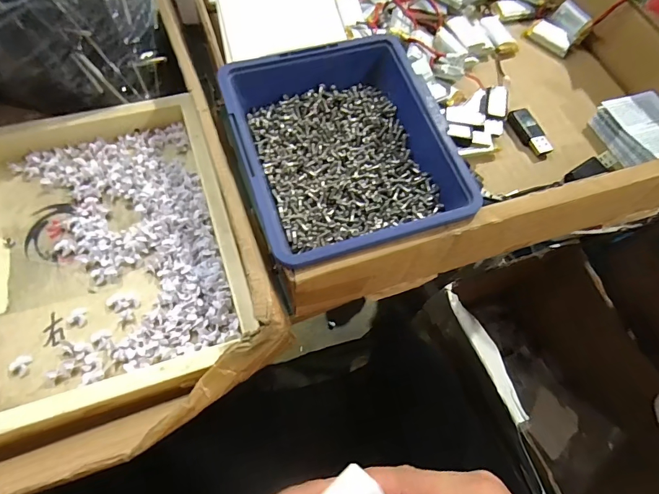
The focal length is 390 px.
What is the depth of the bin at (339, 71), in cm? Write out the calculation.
Edge pixels: (241, 174), (439, 114)
Physical size ≈ 13.1 cm
Size in pixels = √((439 − 241)² + (174 − 114)²) = 207 px
Distance = focal length × physical size / size in pixels = 390 × 13.1 / 207 = 24.7 cm
